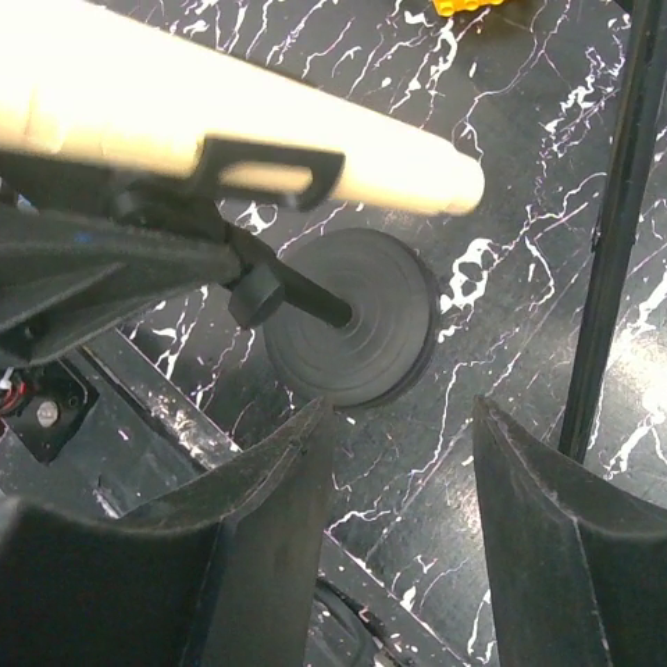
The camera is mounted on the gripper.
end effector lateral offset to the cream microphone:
left: 2.9 in
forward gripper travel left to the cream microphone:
1.6 in
